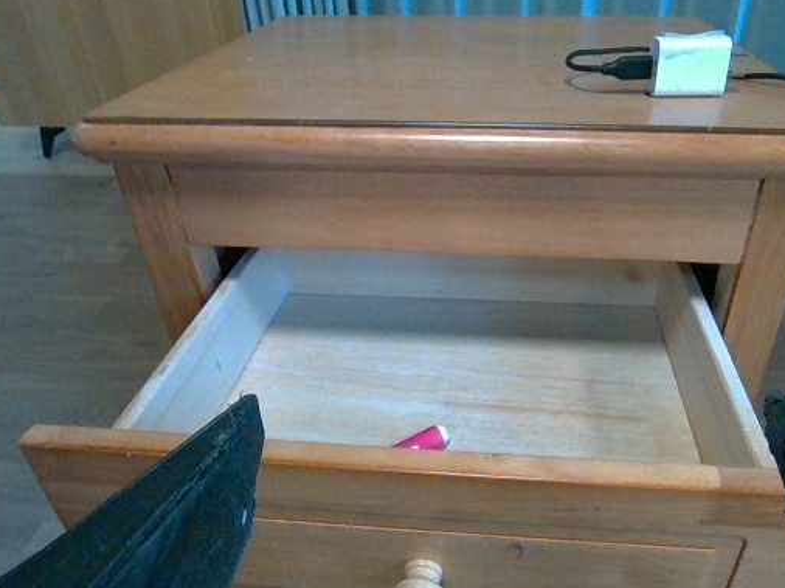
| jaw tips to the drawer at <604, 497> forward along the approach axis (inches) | 4.0 |
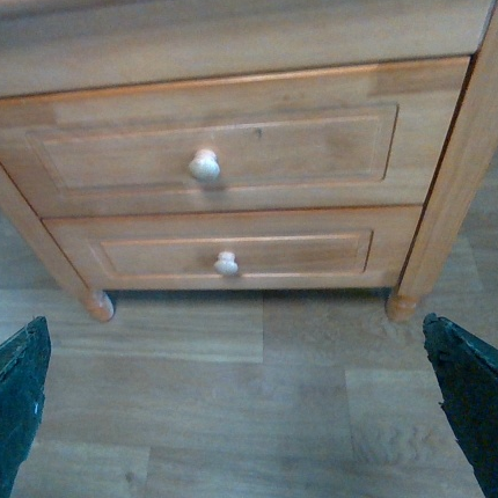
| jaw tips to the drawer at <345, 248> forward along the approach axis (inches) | 12.7 |
